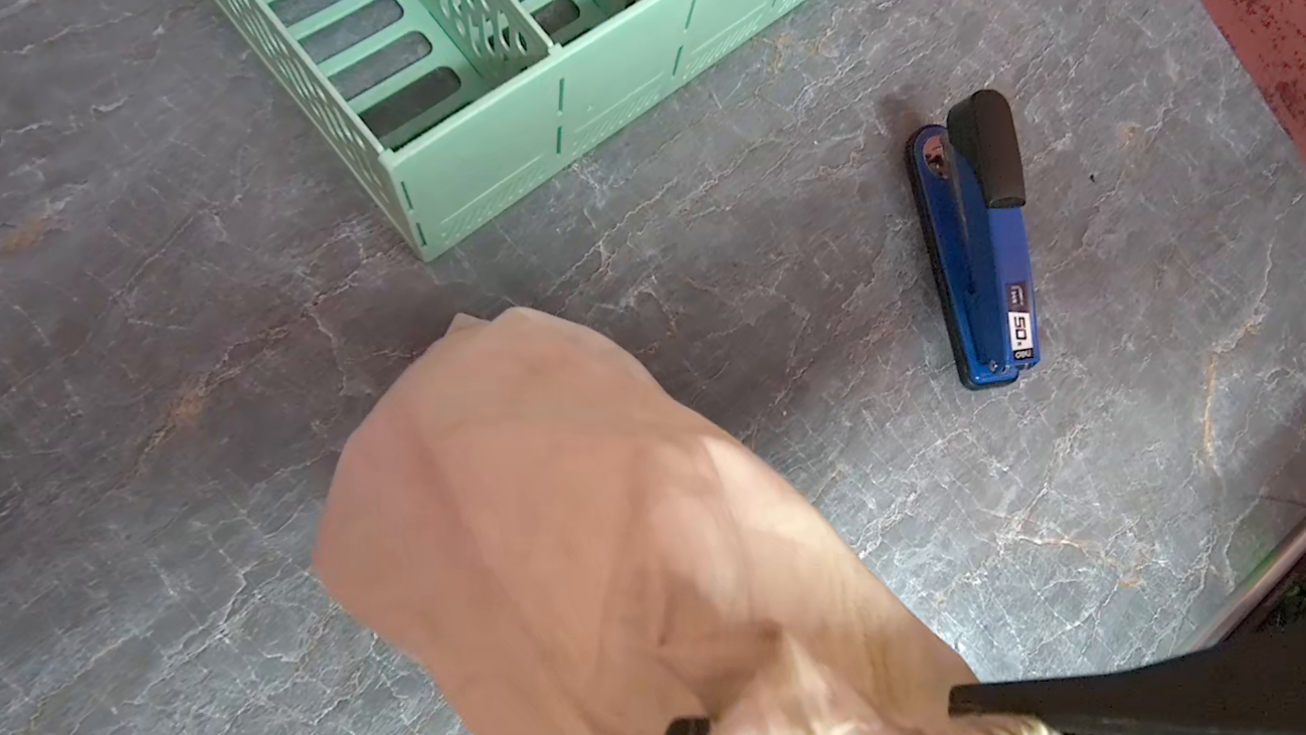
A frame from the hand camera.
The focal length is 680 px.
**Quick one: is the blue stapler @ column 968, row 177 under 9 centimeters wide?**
Yes

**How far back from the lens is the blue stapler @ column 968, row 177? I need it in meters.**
0.380 meters, roughly.

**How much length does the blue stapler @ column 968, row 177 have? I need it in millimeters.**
About 150 millimeters.

